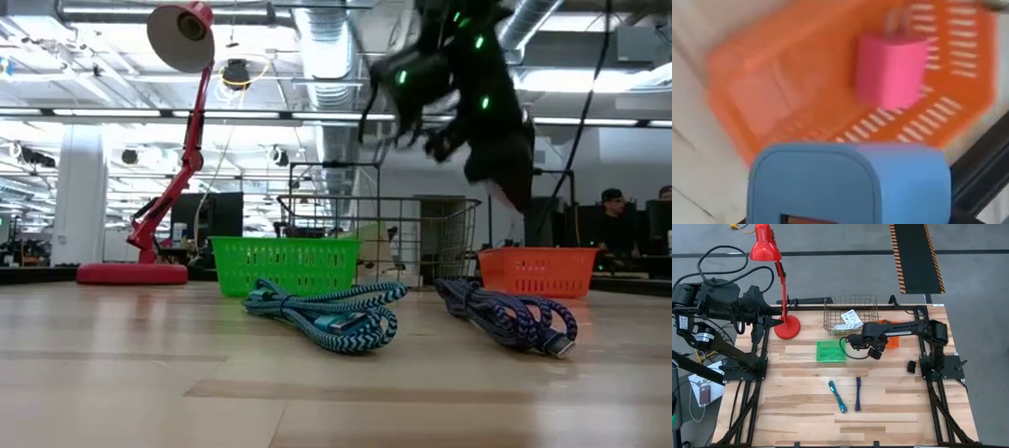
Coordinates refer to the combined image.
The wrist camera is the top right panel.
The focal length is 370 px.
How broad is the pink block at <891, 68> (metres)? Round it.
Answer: Approximately 0.04 metres.
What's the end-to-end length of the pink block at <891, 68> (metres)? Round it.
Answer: Looks like 0.06 metres.
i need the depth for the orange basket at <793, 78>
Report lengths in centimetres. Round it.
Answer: It's 21 centimetres away.
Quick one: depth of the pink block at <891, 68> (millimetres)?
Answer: 207 millimetres.
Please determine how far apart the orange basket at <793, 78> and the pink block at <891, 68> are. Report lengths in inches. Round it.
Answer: 2 inches
